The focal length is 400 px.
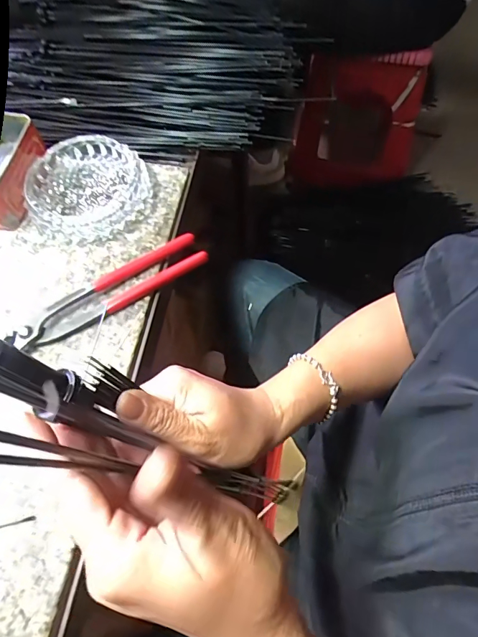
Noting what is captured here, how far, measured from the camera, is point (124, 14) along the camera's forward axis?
1.714 feet

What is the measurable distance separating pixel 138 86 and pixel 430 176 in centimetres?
120.3

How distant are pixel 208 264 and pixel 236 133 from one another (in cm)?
71.6

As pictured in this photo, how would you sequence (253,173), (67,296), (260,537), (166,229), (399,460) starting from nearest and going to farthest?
(260,537), (399,460), (67,296), (166,229), (253,173)

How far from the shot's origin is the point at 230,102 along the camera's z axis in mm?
481

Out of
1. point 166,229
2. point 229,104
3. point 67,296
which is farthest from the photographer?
point 229,104

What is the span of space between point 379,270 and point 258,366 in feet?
2.62

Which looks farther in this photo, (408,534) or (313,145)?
(313,145)

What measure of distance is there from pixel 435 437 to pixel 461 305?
0.09m

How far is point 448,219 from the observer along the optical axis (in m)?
1.31

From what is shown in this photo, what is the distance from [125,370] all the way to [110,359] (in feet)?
0.06

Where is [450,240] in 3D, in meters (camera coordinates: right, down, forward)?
(0.171, -0.063, 0.325)

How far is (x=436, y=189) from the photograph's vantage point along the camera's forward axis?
134.2 cm

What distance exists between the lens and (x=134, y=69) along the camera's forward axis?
508 mm

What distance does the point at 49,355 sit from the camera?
36.2 centimetres

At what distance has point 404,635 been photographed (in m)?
0.22

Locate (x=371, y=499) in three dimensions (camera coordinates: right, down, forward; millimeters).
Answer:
(108, 148, 330)

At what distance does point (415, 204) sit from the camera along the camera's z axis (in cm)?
132.8

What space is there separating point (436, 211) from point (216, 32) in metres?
1.06

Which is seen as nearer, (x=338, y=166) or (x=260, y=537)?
(x=260, y=537)

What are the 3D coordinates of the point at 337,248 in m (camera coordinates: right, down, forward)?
(0.304, -0.216, 1.240)

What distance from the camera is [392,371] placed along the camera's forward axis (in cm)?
31.4

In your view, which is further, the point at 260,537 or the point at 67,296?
the point at 67,296
